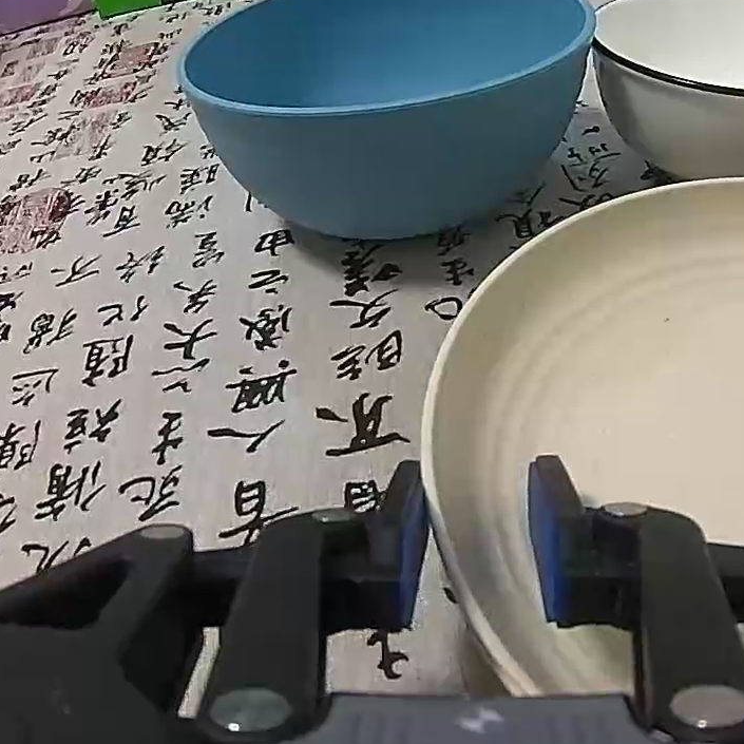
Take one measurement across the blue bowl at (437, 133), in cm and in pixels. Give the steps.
Real span ≈ 12.2 cm
Edge pixels: (202, 126), (580, 82)
Span in pixels = sqrt((580 - 202)^2 + (126 - 82)^2) = 381 px
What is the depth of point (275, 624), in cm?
7.3
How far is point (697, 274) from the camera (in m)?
0.23
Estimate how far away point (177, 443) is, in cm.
21.5
